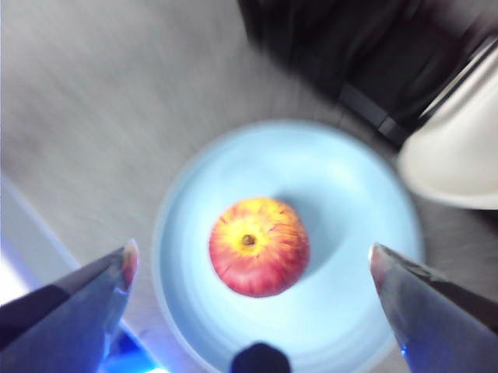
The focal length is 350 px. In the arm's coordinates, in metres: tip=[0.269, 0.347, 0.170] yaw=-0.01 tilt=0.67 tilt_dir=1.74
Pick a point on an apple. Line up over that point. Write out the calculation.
Apple: at (260, 247)
Where the gripper would land: (272, 266)
Error right in the picture ~ -0.008 m
Error up in the picture ~ 0.012 m
Picture right, in the arm's axes = (cos(yaw), sin(yaw)) = (cos(-0.01), sin(-0.01)) = (1.000, -0.010)
Picture up, in the arm's axes = (-sin(yaw), cos(yaw)) = (0.010, 1.000)
Move = error right * picture right + error up * picture up = -0.008 * (1.000, -0.010) + 0.012 * (0.010, 1.000) = (-0.008, 0.012) m
New position = tip + move = (0.269, 0.347) + (-0.008, 0.012) = (0.261, 0.359) m
Length of the move = sqrt((-0.008)**2 + 0.012**2) = 0.014 m
Already lined up (within 0.02 m)? 0.014 < 0.02, so yes
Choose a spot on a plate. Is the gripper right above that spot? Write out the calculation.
Plate: at (343, 202)
Where the gripper would land: (272, 266)
Error right in the picture ~ 0.052 m
Error up in the picture ~ 0.055 m
Picture right, in the arm's axes = (cos(yaw), sin(yaw)) = (cos(-0.01), sin(-0.01)) = (1.000, -0.010)
Picture up, in the arm's axes = (-sin(yaw), cos(yaw)) = (0.010, 1.000)
Move = error right * picture right + error up * picture up = 0.052 * (1.000, -0.010) + 0.055 * (0.010, 1.000) = (0.053, 0.054) m
New position = tip + move = (0.269, 0.347) + (0.053, 0.054) = (0.322, 0.401) m
Length of the move = sqrt(0.053**2 + 0.054**2) = 0.076 m
Lined up (within 0.02 m)? 0.076 >= 0.02, so no
